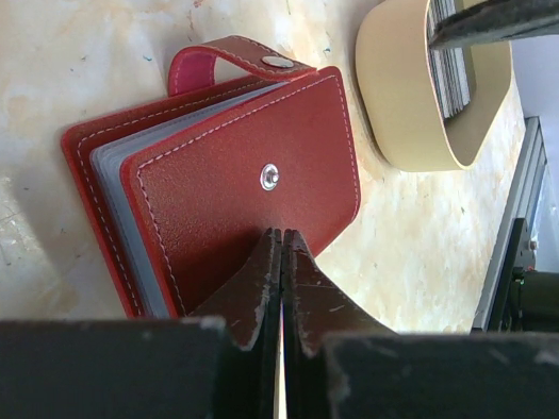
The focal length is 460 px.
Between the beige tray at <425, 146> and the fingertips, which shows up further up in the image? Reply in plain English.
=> In the image, the beige tray at <425, 146> appears further up.
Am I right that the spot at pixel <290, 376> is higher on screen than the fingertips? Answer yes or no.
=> No.
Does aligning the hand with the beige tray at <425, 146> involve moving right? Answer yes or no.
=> yes
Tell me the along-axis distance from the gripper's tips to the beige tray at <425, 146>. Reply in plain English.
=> Moving straight along its axis, the tool tip reaches the level of the beige tray at <425, 146> after 0.089 m.
